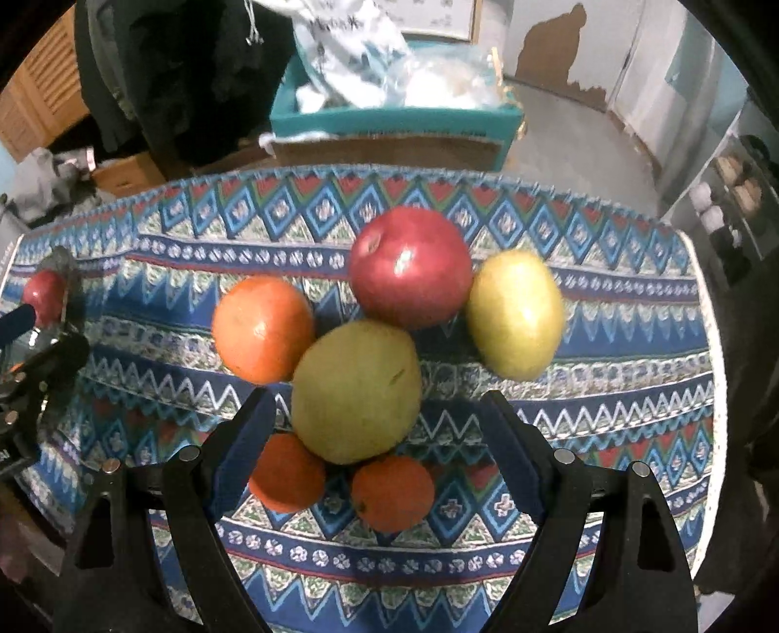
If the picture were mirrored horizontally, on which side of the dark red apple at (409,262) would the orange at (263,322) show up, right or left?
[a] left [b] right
b

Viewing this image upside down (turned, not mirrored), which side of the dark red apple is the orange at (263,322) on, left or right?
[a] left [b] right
b

